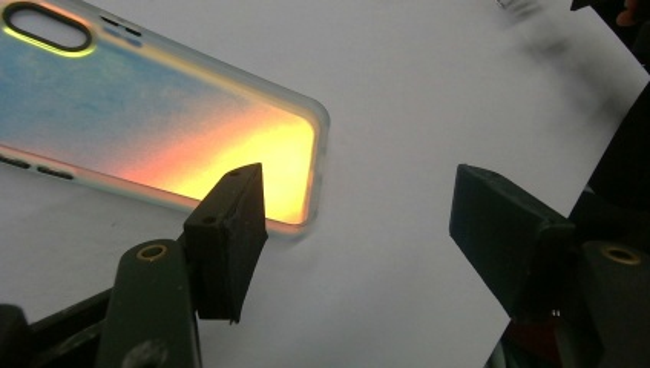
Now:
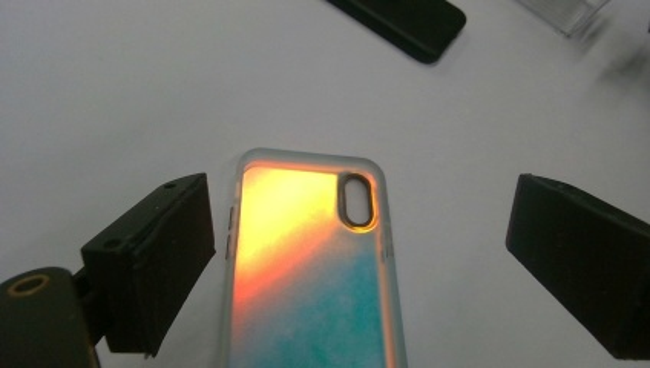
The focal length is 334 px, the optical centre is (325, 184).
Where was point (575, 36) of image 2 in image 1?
[510, 8]
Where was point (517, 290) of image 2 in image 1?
[394, 173]
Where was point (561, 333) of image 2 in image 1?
[423, 214]
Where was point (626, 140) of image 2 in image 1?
[526, 98]
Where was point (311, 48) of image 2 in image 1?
out of view
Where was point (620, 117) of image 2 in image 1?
[527, 80]
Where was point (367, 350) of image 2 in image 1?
hidden
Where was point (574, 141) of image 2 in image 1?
[481, 84]
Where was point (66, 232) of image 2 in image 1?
out of view
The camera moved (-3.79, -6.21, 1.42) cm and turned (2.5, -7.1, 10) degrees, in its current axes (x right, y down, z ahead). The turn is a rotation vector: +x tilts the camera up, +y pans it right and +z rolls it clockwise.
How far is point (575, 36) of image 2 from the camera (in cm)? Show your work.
Same point in image 1: (510, 8)
Lens distortion: small
Without the rotation = (510, 8) rotated by (-2.5, 7.1, -10) degrees = (527, -20)
Shift in y = -20 − 36 = -56 px
Pixels from centre = -20 − 184 = -204 px
Depth = (focal length × move down − pixels from centre × move ahead) ÷ shift = (334 × (-6.21) − (-204) × 1.42) ÷ (-56) = (-2074.14 − (-289.68)) ÷ (-56) = -1784.46 ÷ (-56) = 31.9 cm
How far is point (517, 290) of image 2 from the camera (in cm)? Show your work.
Same point in image 1: (394, 173)
Lens distortion: small
Without the rotation = (394, 173) rotated by (-2.5, 7.1, -10) degrees = (436, 172)
Shift in y = 172 − 290 = -118 px
Pixels from centre = 172 − 184 = -12 px
Depth = (focal length × move down − pixels from centre × move ahead) ÷ shift = (334 × (-6.21) − (-12) × 1.42) ÷ (-118) = (-2074.14 − (-17.04)) ÷ (-118) = -2057.1 ÷ (-118) = 17.4 cm
